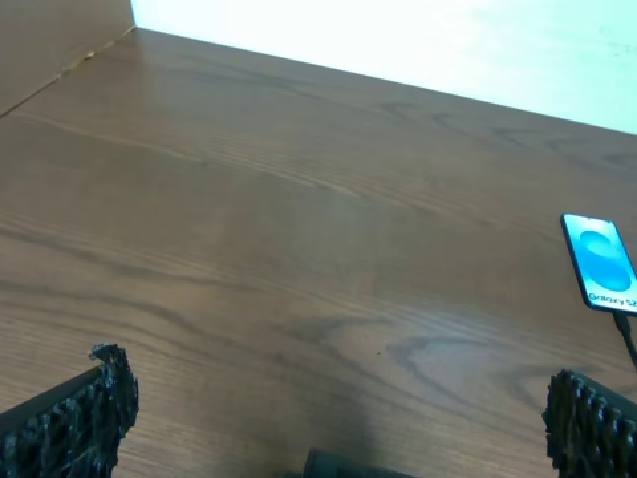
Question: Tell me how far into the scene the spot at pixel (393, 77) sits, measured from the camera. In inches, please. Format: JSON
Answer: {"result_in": 31.6}

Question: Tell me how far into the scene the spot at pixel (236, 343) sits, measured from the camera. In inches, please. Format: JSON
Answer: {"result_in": 16.4}

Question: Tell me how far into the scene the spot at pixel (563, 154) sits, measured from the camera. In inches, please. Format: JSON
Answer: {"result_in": 27.2}

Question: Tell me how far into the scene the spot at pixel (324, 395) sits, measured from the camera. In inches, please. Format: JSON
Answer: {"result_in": 15.4}

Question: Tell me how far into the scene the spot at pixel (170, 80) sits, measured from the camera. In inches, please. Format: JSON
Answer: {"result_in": 29.0}

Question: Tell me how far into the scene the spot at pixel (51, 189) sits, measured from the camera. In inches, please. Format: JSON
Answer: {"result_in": 21.1}

